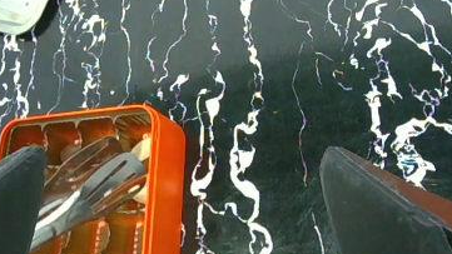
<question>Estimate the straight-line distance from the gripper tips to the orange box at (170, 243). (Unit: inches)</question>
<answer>11.5 in.</answer>
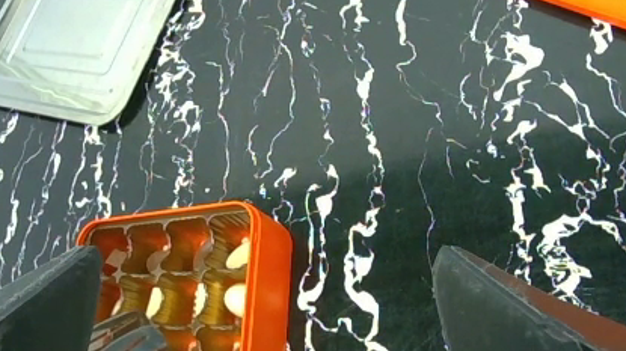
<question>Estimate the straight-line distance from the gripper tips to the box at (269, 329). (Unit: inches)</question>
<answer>11.5 in.</answer>
